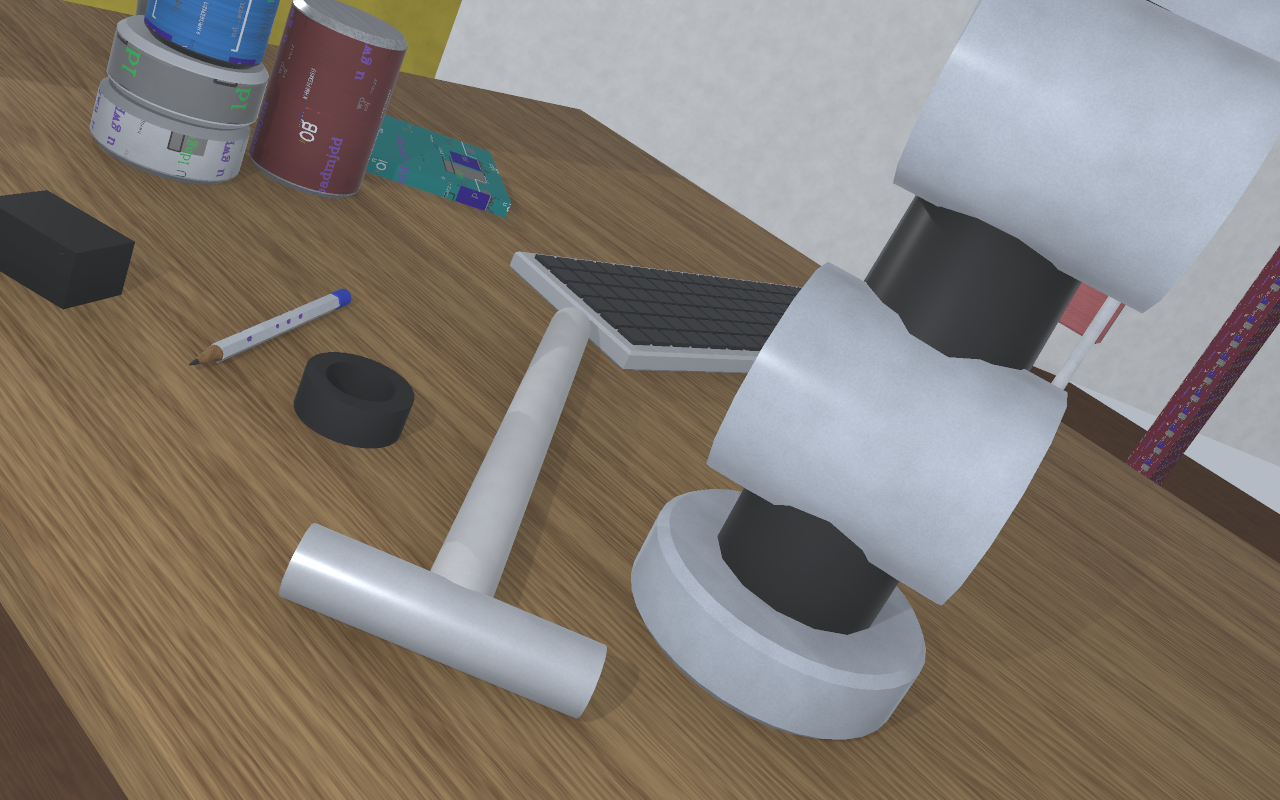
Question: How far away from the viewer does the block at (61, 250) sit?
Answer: 466 mm

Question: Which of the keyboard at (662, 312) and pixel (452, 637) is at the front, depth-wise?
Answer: pixel (452, 637)

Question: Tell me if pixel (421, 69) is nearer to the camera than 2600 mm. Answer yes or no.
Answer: yes

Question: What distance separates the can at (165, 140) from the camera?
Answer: 624 mm

